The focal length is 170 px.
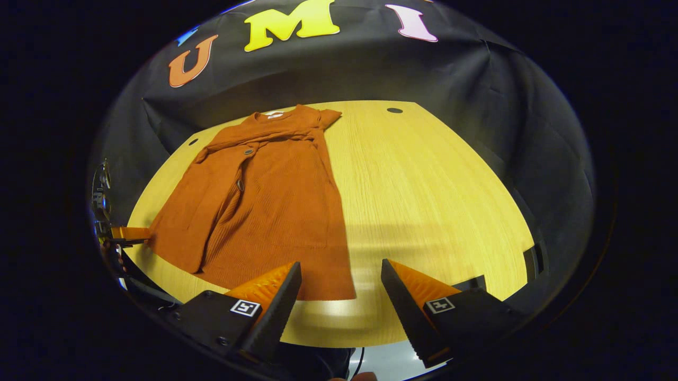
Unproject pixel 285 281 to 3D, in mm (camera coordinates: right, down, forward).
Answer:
(-42, 75, 110)

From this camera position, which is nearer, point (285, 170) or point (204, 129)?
point (285, 170)

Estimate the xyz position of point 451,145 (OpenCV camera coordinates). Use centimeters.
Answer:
(27.4, -13.7, 33.7)

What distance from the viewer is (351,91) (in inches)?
22.13

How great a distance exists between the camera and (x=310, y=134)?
15.15 inches

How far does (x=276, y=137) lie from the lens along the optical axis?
38.3 cm

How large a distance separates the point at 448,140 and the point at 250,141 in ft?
1.696

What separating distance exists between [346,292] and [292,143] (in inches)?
14.09

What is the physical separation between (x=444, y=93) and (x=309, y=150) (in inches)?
27.57

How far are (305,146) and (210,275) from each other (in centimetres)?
33.4

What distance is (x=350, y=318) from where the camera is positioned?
5.34 inches

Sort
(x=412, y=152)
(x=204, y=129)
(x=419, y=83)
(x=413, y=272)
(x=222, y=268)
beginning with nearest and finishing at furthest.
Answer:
(x=413, y=272) < (x=222, y=268) < (x=412, y=152) < (x=419, y=83) < (x=204, y=129)

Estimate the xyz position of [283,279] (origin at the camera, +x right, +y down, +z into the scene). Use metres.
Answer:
(-0.044, 0.076, 0.114)

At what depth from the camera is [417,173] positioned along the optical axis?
10.95 inches

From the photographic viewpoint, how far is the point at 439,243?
0.606ft

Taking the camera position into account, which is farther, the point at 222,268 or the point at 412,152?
the point at 412,152

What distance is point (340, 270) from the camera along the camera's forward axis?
0.585ft

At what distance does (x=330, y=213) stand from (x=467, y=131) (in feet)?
3.037

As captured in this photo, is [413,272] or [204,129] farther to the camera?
[204,129]

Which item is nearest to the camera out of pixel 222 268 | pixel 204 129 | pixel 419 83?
pixel 222 268

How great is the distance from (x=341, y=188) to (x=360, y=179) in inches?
1.49

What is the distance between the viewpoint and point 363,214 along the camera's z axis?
0.754 feet

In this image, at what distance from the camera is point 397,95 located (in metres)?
0.571
